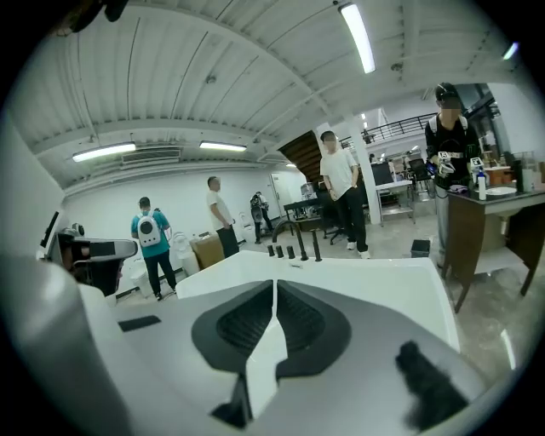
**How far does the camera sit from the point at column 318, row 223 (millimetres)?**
3453 mm

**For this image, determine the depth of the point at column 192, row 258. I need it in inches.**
97.3 in

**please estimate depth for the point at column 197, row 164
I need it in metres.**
2.992 m

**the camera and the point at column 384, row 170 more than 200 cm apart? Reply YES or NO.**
YES

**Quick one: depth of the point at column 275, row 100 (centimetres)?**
198.9 cm

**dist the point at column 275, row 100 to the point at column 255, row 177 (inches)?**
124.9 in

